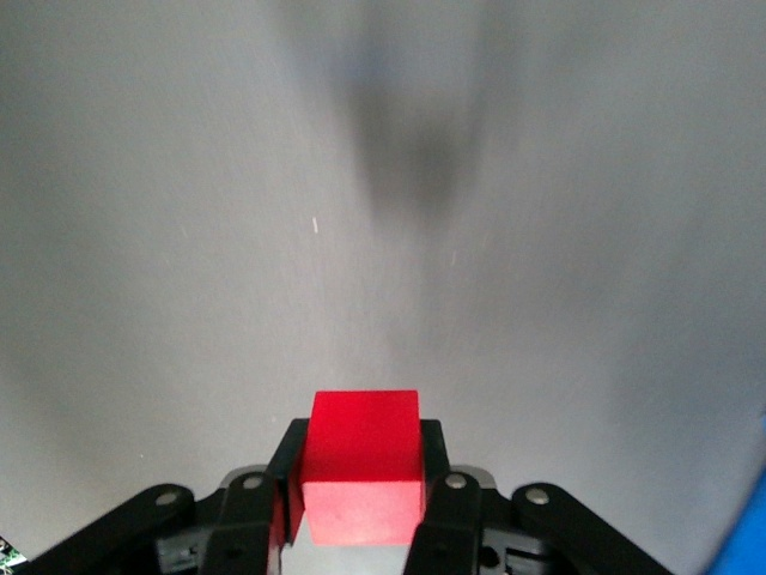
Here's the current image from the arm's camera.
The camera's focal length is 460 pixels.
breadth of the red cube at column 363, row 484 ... 3.4 centimeters
